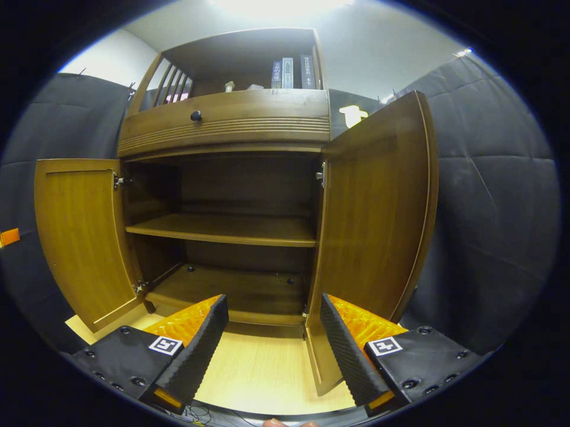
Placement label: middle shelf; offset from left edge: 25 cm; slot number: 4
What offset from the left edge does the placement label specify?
The label specifies an offset of 25 cm from the left edge.
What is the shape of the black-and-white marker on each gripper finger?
Each marker is square.
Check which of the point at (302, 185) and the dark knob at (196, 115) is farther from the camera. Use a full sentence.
Out of the point at (302, 185) and the dark knob at (196, 115), the one further from the camera is the point at (302, 185).
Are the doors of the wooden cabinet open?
Yes, both cabinet doors are open.
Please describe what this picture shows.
A wide-angle view shows a brown wooden cabinet with its lower compartment open and empty, flanked by dark cloth, with two black and orange gripper fingers in the foreground.
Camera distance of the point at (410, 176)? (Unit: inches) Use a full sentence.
From the lens, the point at (410, 176) is about 4.5 in away.
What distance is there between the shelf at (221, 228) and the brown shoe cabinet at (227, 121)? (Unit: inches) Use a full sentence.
As the crow flies, the shelf at (221, 228) to the brown shoe cabinet at (227, 121) is 11.9 in.
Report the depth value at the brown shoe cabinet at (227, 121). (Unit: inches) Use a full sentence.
The brown shoe cabinet at (227, 121) sits 13.5 in from the camera.
